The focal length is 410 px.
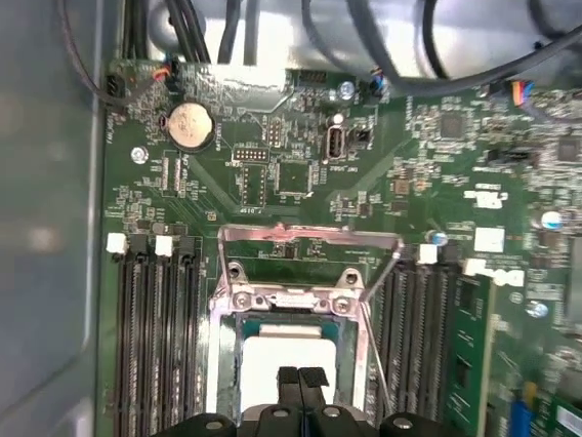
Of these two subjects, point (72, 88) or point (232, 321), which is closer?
point (72, 88)

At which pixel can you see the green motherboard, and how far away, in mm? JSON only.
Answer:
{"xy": [287, 173], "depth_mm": 195}

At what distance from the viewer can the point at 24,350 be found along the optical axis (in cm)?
13.3

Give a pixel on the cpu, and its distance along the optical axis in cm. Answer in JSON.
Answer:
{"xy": [261, 362], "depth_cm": 18.7}

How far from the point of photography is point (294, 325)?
189 mm

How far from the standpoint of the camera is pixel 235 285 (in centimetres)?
19.2

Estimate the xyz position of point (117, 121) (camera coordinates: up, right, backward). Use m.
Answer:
(0.046, -0.082, -0.189)

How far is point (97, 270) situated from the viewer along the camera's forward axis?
18.6 cm

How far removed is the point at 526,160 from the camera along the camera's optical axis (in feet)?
0.647

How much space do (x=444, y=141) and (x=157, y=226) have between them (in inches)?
5.65

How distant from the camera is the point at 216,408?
19.4 centimetres

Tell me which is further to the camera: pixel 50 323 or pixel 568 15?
pixel 568 15

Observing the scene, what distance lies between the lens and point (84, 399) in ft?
0.596

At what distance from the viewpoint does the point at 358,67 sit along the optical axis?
0.209 metres

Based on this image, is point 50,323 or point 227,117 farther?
point 227,117

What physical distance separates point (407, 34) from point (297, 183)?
0.096 metres

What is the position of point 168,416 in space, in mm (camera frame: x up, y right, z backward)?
(-95, -59, -189)

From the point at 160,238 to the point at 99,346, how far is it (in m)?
0.065

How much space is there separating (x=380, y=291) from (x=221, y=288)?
0.251ft

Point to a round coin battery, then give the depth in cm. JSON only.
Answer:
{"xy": [190, 124], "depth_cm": 18.5}
